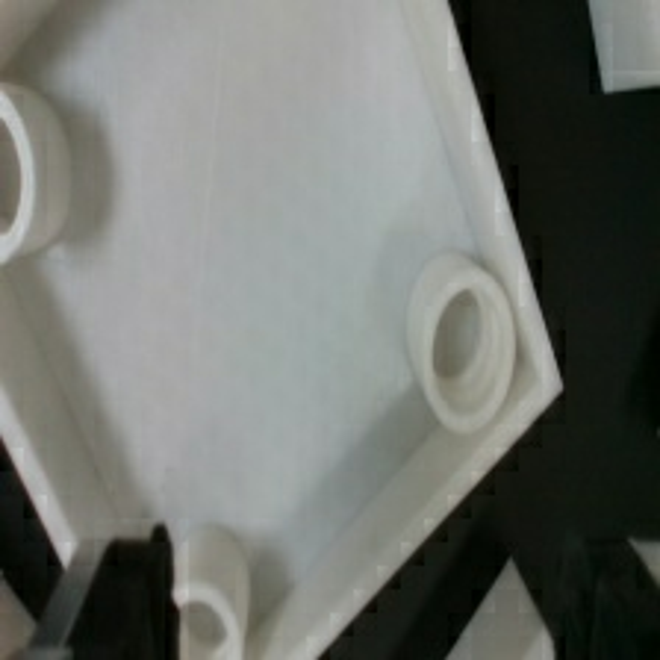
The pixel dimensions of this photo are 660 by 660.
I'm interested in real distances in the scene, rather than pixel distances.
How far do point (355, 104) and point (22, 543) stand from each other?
0.525 feet

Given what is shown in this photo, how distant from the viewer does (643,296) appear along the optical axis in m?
0.20

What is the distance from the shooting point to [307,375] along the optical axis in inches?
7.23

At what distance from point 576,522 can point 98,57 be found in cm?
22.0

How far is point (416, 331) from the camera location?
167 mm

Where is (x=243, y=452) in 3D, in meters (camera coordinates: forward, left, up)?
(0.187, 0.037, -0.029)

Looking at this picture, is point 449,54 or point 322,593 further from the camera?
point 322,593

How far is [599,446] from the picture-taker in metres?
0.20

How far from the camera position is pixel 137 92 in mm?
165

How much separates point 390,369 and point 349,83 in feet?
0.21

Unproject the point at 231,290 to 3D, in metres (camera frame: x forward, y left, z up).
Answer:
(0.177, 0.039, 0.007)

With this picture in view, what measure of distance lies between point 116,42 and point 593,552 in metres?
0.17

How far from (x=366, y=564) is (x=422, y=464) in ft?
0.10

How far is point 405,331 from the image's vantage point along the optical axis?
0.602 ft

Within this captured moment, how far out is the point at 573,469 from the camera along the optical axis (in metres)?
0.20

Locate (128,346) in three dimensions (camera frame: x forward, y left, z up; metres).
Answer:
(0.176, 0.078, -0.005)

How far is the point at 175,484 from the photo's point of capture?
0.18m

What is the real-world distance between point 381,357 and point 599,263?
0.10 m

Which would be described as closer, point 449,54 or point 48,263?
point 449,54

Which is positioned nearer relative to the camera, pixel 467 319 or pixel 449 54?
pixel 449 54

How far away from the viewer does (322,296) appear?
18.0 centimetres
